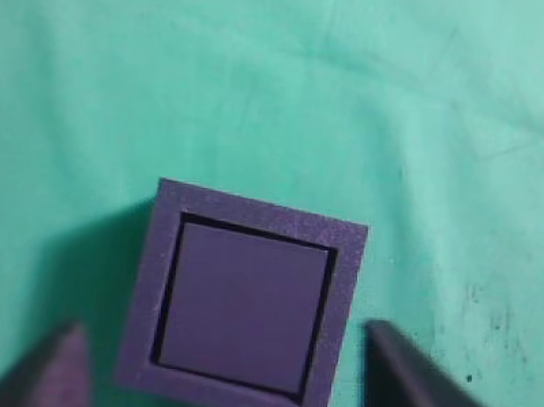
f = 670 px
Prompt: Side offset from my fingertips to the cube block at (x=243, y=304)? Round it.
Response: Right 0.01 m.

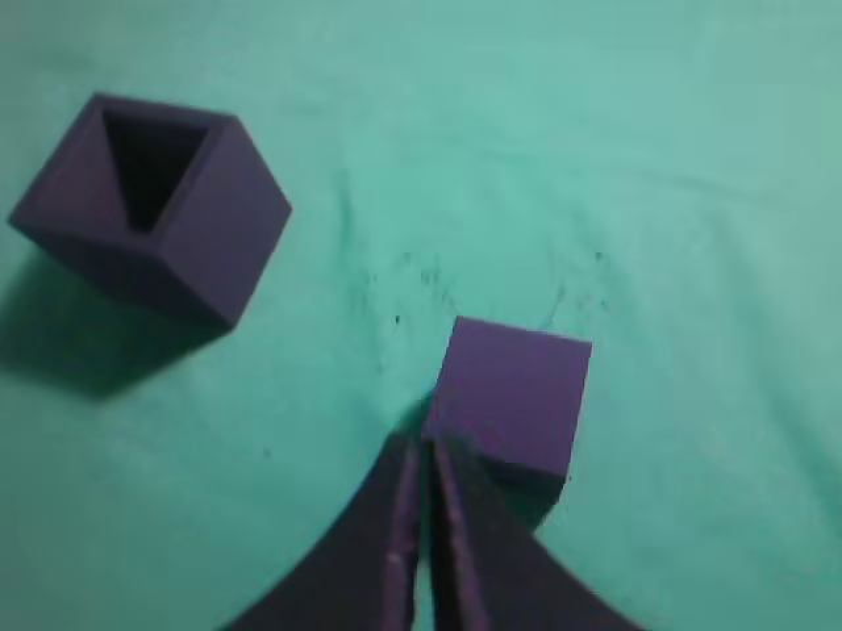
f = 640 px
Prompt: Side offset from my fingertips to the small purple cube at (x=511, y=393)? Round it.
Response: Right 0.04 m.

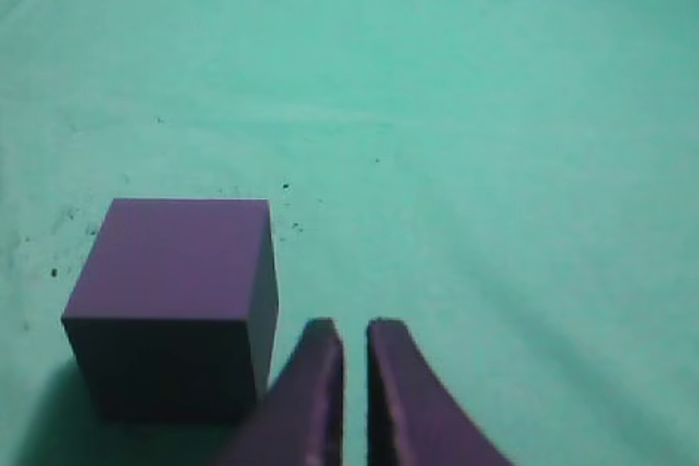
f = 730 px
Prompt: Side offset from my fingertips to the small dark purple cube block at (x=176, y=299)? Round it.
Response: Left 0.05 m.

